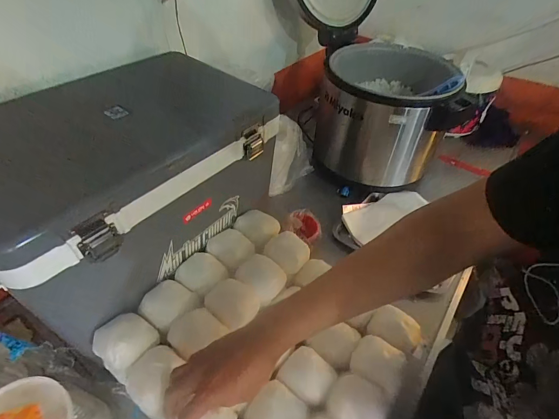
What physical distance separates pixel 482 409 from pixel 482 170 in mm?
1076

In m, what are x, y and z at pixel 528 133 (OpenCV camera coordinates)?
(0.897, -0.276, 1.164)

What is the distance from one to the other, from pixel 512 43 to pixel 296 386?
1.282m

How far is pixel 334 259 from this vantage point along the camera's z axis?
951 millimetres

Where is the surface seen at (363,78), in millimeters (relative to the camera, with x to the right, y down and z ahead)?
(271, -424, 1047)

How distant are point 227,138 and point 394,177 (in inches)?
19.52

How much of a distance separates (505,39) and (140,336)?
1.379m

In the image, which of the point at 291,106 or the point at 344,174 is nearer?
the point at 344,174

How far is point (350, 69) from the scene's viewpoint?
100.4 centimetres

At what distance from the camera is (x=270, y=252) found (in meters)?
0.616

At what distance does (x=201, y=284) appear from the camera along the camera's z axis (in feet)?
1.823

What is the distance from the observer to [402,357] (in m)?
0.512

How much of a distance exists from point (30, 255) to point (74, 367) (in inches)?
10.77

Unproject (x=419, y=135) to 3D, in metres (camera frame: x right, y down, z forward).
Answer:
(0.363, -0.191, 0.836)

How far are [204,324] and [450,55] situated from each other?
118.1 centimetres

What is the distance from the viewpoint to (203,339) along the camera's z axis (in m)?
0.509

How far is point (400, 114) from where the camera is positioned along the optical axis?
79.0 cm

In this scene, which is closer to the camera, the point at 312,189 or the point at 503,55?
the point at 312,189

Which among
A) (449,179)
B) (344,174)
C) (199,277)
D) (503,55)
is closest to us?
(199,277)

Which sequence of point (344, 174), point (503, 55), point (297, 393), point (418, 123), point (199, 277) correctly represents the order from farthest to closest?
point (503, 55) > point (344, 174) > point (418, 123) > point (199, 277) > point (297, 393)

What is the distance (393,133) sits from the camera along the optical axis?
832 mm

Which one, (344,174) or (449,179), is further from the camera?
(449,179)

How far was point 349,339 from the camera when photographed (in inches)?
21.56
